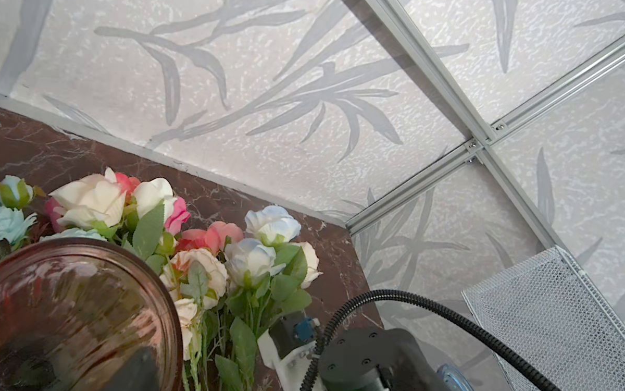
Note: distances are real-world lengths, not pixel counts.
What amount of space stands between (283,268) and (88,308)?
0.357 m

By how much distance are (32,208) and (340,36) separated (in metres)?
0.447

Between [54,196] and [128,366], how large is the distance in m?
0.307

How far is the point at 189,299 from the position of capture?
38.8cm

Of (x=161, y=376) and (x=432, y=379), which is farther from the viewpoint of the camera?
(x=161, y=376)

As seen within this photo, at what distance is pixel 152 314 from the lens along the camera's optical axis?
186 mm

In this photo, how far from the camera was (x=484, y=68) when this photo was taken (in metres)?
0.675

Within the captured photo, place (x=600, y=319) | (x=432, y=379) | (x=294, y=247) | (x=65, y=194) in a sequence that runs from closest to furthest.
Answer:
(x=432, y=379)
(x=65, y=194)
(x=294, y=247)
(x=600, y=319)

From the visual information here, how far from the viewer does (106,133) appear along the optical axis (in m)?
0.499

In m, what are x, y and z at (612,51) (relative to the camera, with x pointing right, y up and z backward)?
(0.576, 0.265, -0.730)

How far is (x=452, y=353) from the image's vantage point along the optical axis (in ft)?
2.671

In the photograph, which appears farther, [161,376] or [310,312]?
[310,312]

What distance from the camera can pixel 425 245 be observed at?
895mm

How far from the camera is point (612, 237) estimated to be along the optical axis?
0.700 meters

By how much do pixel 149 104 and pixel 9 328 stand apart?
1.317 ft

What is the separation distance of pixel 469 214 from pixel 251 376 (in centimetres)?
62.4

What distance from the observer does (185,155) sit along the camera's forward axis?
1.944 ft

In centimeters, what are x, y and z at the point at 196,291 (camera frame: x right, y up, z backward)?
(-13.4, -10.0, -39.3)

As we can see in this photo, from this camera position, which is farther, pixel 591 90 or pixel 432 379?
pixel 591 90

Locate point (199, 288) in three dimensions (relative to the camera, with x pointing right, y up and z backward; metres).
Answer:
(-0.131, -0.098, -0.397)

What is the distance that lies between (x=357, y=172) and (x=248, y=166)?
0.274 m

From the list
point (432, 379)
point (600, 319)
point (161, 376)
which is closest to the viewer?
point (432, 379)

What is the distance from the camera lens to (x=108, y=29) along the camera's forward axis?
38.9 centimetres
